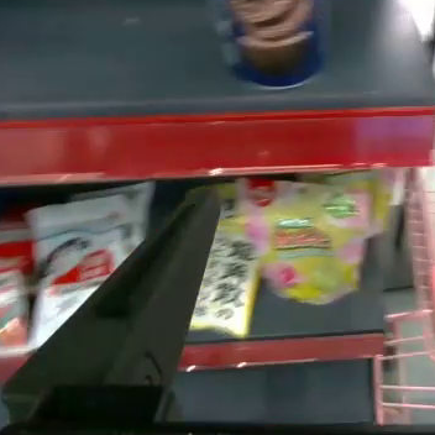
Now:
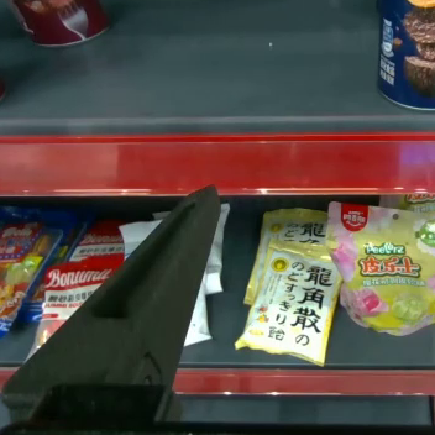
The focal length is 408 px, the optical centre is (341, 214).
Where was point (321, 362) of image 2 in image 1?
[244, 334]
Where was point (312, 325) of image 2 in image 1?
[234, 299]
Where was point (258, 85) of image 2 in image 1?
[109, 65]
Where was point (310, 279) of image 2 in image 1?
[234, 255]
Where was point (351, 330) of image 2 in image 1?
[273, 302]
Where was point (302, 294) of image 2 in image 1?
[223, 270]
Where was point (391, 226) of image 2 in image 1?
[298, 200]
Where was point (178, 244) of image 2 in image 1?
on the gripper
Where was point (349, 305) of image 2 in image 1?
[267, 278]
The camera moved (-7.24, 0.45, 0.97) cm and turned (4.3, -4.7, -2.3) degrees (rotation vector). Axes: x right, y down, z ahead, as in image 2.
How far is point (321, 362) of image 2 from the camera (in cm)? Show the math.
Same point in image 1: (244, 334)
Lens distortion: small
Corrected for the turn = (244, 334) rotated by (-4.3, 4.7, 2.3) degrees = (271, 362)
Disparity in x = 271 - 321 = -50 px
Pixels from centre = 271 - 341 = -70 px
Depth = (focal length * move right - pixels from centre * move ahead) / disparity = (408 * (-7.24) - (-70) * 0.97) / (-50) = (-2953.92 - (-67.9)) / (-50) = -2886.02 / (-50) = 57.7 cm
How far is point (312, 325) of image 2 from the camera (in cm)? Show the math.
Same point in image 1: (234, 299)
Lens distortion: small
Corrected for the turn = (234, 299) rotated by (-4.3, 4.7, 2.3) degrees = (264, 326)
Disparity in x = 264 - 312 = -48 px
Pixels from centre = 264 - 341 = -77 px
Depth = (focal length * move right - pixels from centre * move ahead) / disparity = (408 * (-7.24) - (-77) * 0.97) / (-48) = (-2953.92 - (-74.69)) / (-48) = -2879.23 / (-48) = 60.0 cm
